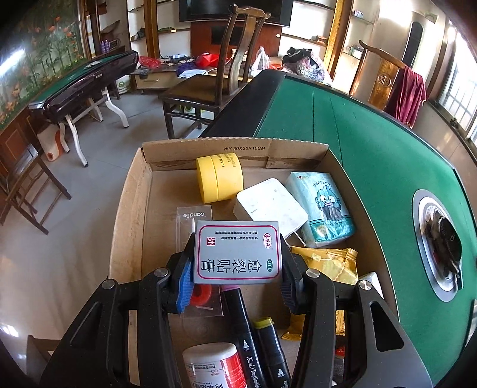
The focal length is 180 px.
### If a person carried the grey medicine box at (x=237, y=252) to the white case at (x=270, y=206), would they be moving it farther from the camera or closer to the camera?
farther

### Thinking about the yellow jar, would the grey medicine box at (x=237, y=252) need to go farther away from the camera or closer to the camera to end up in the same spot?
farther

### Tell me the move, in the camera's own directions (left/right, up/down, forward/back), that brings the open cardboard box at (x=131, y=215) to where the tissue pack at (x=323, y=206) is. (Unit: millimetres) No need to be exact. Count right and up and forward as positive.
161, 6, 25

